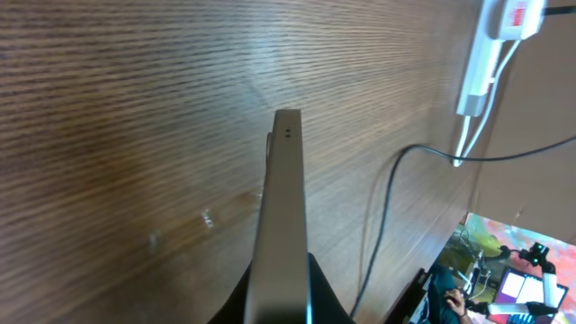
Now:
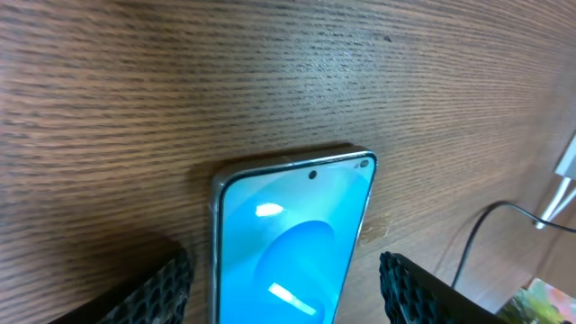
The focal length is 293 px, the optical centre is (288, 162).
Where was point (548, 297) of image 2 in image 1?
[487, 228]
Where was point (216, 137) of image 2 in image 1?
[45, 103]
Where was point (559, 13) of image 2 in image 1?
out of view
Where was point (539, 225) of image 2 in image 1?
[456, 163]
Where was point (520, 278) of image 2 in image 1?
[455, 215]
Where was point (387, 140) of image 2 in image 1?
[266, 93]
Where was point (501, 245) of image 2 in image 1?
[427, 186]
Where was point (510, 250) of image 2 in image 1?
[437, 190]
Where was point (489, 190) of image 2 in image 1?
[396, 135]
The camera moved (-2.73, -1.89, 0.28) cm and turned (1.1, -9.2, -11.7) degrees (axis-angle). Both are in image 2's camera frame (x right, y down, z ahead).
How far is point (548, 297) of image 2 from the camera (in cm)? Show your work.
In image 1: (487, 228)
Lens distortion: small
Corrected for the turn = (487, 228) rotated by (-1.1, 9.2, 11.7) degrees = (544, 293)
Disparity in x = 544 - 548 = -4 px, too small to triangulate
Estimated depth: about 185.9 cm
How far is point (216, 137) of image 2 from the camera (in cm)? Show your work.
In image 1: (45, 103)
Lens distortion: small
Corrected for the turn = (45, 103) rotated by (-1.1, 9.2, 11.7) degrees = (130, 76)
Disparity in x = 130 - 216 = -86 px
Pixels from centre = 130 - 288 = -158 px
Depth = (focal length * move right - pixels from centre * move ahead) / disparity = (293 * (-2.73) - (-158) * 0.28) / (-86) = (-799.89 - (-44.24)) / (-86) = -755.65 / (-86) = 8.8 cm
